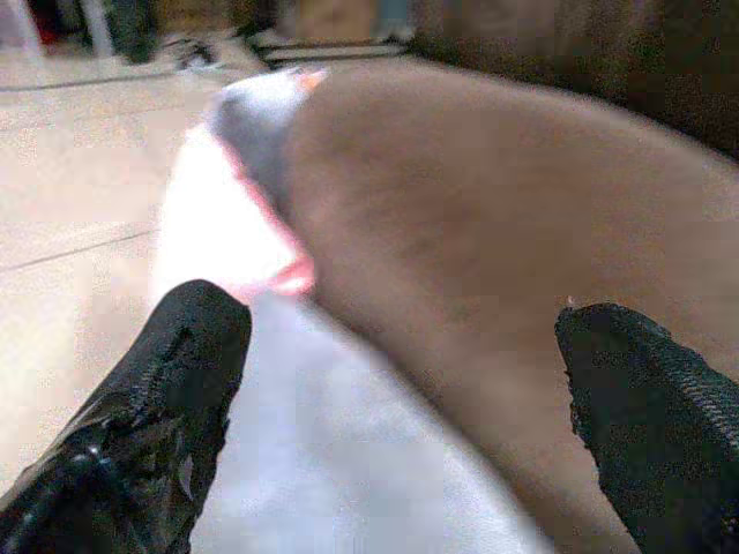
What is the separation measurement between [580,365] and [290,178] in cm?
40.6

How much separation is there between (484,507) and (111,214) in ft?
3.10

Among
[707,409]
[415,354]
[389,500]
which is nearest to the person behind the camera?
[707,409]

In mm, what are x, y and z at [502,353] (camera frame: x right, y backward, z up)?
(80, -283, -50)

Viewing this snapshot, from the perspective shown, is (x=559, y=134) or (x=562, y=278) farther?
(x=559, y=134)

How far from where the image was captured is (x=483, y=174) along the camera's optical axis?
0.39 m

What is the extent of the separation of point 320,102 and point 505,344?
14.53 inches

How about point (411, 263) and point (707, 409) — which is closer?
point (707, 409)

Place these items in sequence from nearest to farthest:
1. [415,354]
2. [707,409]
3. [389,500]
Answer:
1. [707,409]
2. [389,500]
3. [415,354]

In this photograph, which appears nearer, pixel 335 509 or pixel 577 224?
pixel 335 509

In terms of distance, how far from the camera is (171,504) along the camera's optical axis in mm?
65

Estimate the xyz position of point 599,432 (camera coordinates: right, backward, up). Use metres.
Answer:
(0.042, -0.085, -0.029)

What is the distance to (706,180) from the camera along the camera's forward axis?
0.47m

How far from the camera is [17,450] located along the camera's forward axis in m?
0.59

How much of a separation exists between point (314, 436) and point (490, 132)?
1.063 feet

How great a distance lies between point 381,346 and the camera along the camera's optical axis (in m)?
0.32

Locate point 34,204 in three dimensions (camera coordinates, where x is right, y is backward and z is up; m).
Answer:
(-0.679, -0.939, 0.135)

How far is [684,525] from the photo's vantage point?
6.3 centimetres

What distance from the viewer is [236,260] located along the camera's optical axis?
368 millimetres

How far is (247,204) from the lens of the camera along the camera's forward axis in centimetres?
42.1

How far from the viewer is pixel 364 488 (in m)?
0.24

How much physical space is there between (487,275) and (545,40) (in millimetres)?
493
